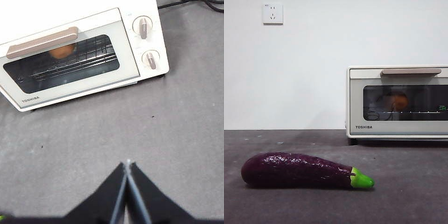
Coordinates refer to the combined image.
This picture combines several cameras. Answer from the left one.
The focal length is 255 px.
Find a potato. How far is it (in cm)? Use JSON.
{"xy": [61, 51], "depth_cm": 49.7}
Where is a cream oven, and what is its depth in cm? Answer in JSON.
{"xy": [71, 57], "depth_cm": 50.9}
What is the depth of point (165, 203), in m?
0.089
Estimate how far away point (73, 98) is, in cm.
62.0
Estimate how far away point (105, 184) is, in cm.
10.3
